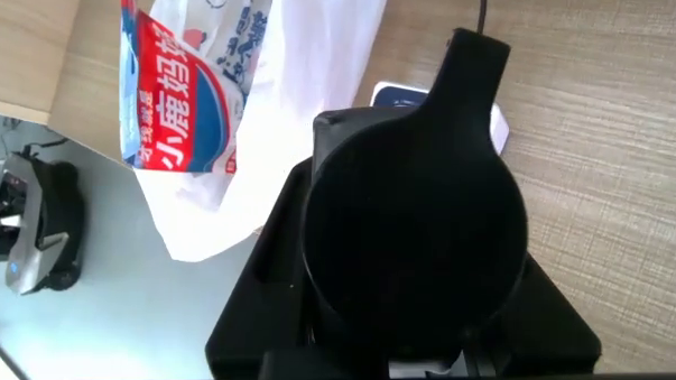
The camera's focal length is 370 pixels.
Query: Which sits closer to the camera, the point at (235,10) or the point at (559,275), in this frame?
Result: the point at (559,275)
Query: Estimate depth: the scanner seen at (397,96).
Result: approx. 29.2 centimetres
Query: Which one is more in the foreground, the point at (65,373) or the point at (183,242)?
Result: the point at (183,242)
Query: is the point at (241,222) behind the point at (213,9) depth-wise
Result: nope
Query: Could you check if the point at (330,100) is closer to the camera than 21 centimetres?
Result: nope
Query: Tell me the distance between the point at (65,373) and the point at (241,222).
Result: approx. 224.8 centimetres
